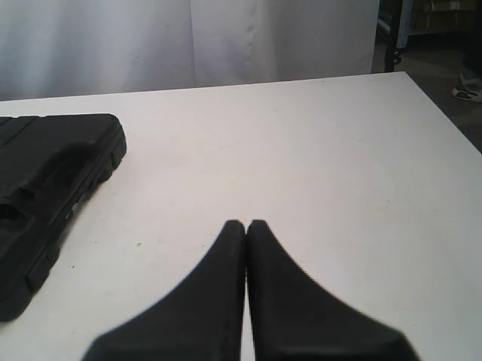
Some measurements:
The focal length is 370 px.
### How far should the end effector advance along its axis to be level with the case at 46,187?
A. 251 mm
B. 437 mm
A

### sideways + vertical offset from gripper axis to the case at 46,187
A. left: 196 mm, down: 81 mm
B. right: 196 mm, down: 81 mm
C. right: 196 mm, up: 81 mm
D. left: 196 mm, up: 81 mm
A

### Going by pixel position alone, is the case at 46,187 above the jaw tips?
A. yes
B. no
A

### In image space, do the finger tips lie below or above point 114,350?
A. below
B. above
B

